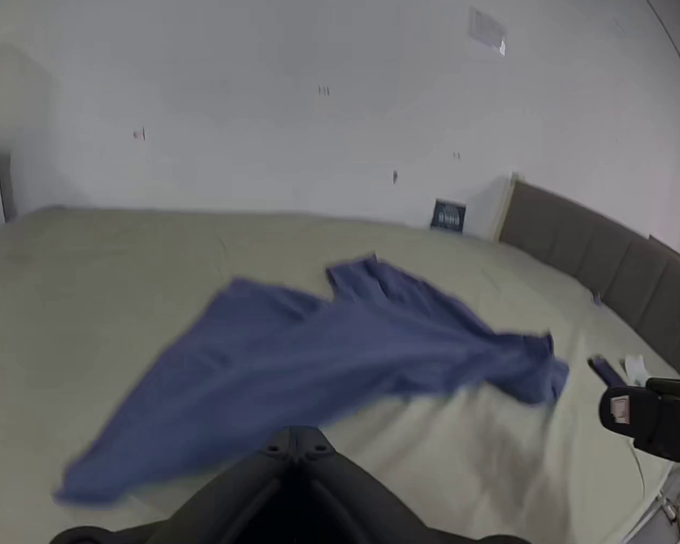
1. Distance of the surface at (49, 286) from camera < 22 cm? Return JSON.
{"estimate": false}
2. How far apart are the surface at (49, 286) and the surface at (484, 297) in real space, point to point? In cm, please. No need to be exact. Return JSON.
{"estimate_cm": 91}
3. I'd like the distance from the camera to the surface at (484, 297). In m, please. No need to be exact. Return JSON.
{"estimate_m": 0.68}
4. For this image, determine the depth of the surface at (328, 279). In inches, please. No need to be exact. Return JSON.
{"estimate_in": 23}
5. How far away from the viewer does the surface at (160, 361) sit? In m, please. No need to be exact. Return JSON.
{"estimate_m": 0.30}
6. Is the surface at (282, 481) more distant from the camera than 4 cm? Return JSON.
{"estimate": true}
